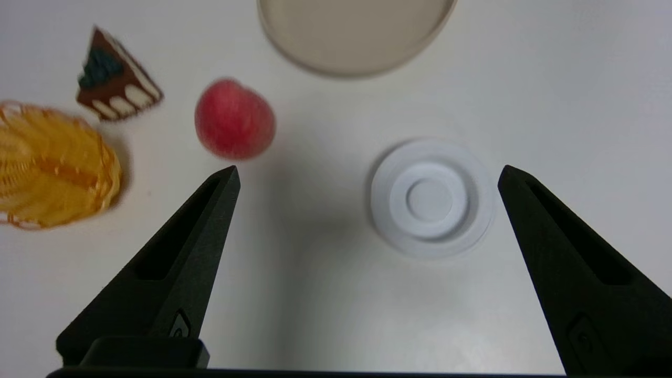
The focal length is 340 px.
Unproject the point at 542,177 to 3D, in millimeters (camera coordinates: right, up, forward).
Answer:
(184, 14, 307)

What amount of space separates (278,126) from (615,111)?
315 millimetres

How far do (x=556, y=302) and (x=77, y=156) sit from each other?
15.20 inches

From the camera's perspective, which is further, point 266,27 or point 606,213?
point 266,27

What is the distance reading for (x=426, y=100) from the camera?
1.084 ft

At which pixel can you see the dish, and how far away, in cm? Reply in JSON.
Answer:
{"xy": [432, 198], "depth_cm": 30.4}

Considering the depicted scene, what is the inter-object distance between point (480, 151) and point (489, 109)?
4.2cm

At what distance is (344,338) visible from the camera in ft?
0.996

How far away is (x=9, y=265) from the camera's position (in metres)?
0.349

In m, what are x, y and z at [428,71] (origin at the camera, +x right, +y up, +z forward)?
(0.088, 0.120, 0.335)

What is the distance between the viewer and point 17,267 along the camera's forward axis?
34.8 cm

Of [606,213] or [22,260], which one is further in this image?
[22,260]

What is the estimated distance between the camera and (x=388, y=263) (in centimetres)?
31.0

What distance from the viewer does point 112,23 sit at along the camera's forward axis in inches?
15.14

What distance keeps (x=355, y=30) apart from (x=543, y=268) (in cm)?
31.0

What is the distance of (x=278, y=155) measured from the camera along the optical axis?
1.110 feet

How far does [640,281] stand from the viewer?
0.254 ft

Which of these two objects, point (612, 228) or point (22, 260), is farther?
point (22, 260)
